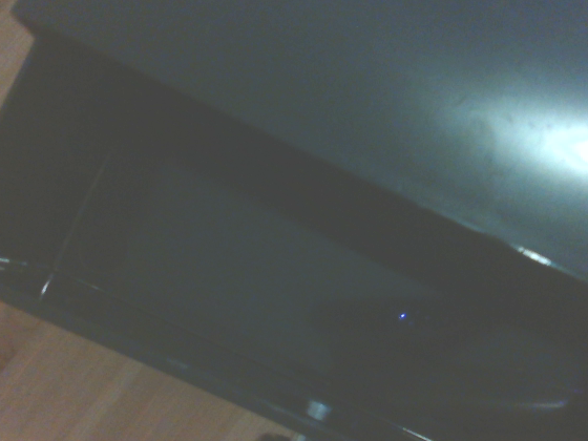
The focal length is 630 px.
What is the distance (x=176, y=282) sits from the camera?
0.26 meters

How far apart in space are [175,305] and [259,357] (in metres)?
0.04

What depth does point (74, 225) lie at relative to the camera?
0.857 ft

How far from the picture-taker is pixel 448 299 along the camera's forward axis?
247mm

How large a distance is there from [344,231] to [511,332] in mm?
75

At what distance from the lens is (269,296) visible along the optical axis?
0.25m

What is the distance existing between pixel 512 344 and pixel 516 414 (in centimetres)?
2.6

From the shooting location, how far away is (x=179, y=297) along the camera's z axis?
0.25 m

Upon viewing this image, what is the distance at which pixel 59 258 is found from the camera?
0.850 feet

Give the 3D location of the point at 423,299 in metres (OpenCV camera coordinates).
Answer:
(0.051, 0.031, 0.248)

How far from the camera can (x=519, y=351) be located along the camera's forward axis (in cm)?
24.4

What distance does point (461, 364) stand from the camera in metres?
0.24

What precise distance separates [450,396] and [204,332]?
0.10 metres

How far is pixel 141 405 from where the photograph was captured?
0.832ft

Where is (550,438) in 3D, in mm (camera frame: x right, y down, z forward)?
(97, 83, 238)

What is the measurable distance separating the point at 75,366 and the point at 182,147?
0.10m

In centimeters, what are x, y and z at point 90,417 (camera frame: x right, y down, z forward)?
(-8.1, 7.8, 25.4)
